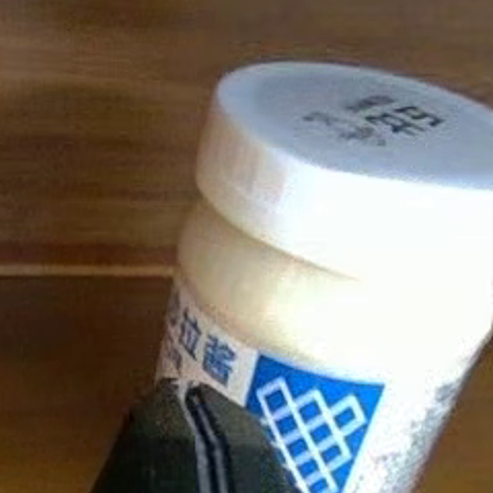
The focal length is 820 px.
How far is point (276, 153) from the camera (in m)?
0.125
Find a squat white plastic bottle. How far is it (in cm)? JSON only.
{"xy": [364, 214], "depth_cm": 12.3}
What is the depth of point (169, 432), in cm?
8.7
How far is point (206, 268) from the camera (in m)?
0.143
